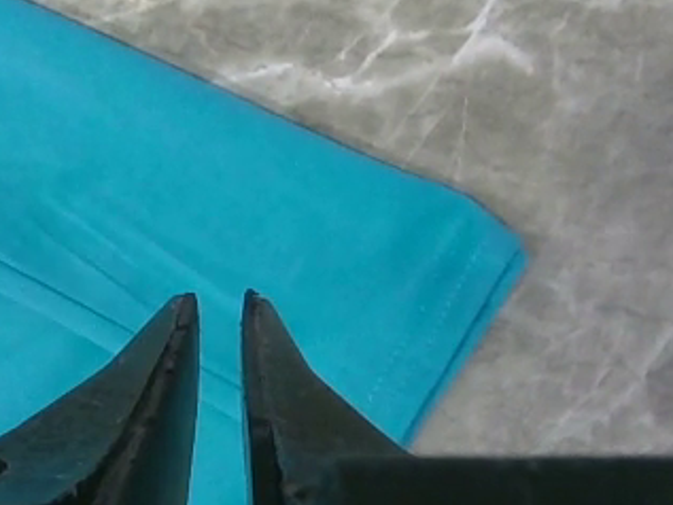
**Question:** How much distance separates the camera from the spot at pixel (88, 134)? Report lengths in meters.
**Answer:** 0.258

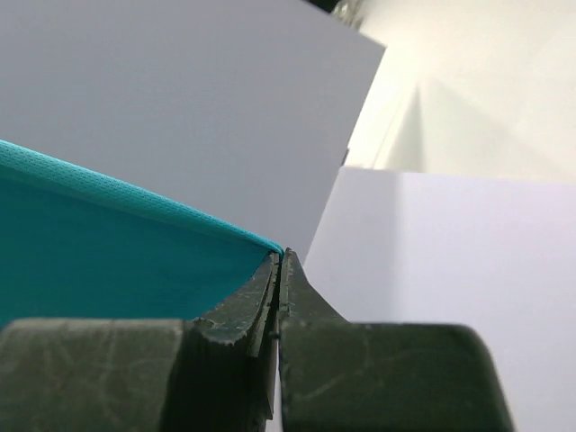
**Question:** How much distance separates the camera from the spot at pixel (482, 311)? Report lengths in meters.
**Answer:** 0.435

